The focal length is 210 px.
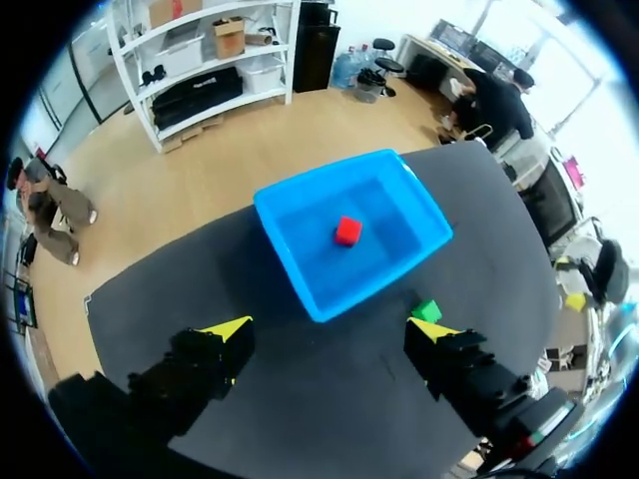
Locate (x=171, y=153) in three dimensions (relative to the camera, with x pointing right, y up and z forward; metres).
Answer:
(-1.157, 0.667, 1.110)

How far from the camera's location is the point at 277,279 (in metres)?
0.278

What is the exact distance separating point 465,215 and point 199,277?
0.506 metres

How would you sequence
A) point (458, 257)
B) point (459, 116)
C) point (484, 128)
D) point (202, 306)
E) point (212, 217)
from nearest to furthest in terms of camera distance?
point (202, 306), point (458, 257), point (212, 217), point (484, 128), point (459, 116)

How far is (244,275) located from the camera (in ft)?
0.893

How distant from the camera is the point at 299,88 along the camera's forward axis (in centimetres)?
144.7

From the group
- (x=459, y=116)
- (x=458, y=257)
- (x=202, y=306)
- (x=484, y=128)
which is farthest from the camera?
(x=459, y=116)

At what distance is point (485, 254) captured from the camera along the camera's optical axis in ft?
1.161

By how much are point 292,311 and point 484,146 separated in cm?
76.7

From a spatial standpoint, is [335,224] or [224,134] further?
[224,134]

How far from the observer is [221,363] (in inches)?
2.62

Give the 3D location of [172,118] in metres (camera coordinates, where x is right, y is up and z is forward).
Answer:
(-1.086, 0.872, 0.949)

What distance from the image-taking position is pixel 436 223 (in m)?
0.278

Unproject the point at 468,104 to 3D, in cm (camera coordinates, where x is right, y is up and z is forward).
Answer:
(117.9, 118.2, 118.1)

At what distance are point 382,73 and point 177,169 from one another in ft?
6.506

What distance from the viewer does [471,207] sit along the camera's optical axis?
0.391 metres

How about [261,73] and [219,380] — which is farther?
[261,73]

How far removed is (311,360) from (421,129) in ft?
6.657

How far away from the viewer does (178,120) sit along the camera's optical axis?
99.3cm

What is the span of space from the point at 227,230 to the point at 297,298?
5.77 inches

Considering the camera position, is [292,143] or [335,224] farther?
[292,143]

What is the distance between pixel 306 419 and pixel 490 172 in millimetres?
736

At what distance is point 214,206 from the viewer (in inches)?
40.91
